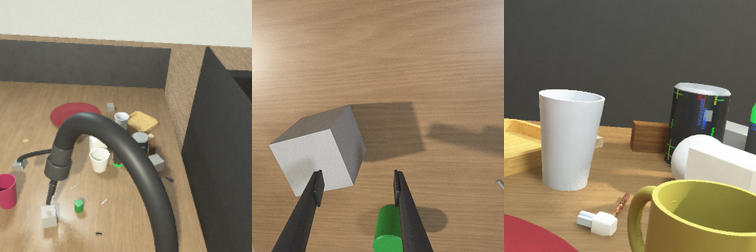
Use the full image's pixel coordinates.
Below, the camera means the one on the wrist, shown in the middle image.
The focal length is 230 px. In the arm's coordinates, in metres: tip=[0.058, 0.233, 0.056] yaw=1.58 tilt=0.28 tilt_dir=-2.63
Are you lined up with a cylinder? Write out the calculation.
Cylinder: at (388, 230)
Spot straight below the gripper: (373, 132)
Offset right in the picture ≈ 0.016 m
Offset up in the picture ≈ -0.077 m
Picture right, in the arm's axes = (cos(yaw), sin(yaw)) = (cos(1.58), sin(1.58)) = (-0.009, 1.000)
Picture up, in the arm's axes = (-sin(yaw), cos(yaw)) = (-1.000, -0.009)
Move = offset right * picture right + offset up * picture up = 0.016 * (-0.009, 1.000) + (-0.077) * (-1.000, -0.009) = (0.077, 0.017) m
Goal = tip + move = (0.058, 0.233) + (0.077, 0.017) = (0.135, 0.250) m
Length of the move = sqrt(0.077^2 + 0.017^2) = 0.079 m
Lined up (within 0.02 m)? 0.079 >= 0.02, so no
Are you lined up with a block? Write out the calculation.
Block: at (321, 150)
Spot straight below the gripper: (373, 132)
Offset right in the picture ≈ -0.029 m
Offset up in the picture ≈ 0.009 m, after correcting for the viewing angle (in raw pixels, the point is below the landing spot)
Picture right, in the arm's axes = (cos(yaw), sin(yaw)) = (cos(1.58), sin(1.58)) = (-0.009, 1.000)
Picture up, in the arm's axes = (-sin(yaw), cos(yaw)) = (-1.000, -0.009)
Move = offset right * picture right + offset up * picture up = -0.029 * (-0.009, 1.000) + 0.009 * (-1.000, -0.009) = (-0.009, -0.029) m
Goal = tip + move = (0.058, 0.233) + (-0.009, -0.029) = (0.049, 0.204) m
Length of the move = sqrt((-0.009)^2 + (-0.029)^2) = 0.030 m
Lined up (within 0.02 m)? 0.030 >= 0.02, so no
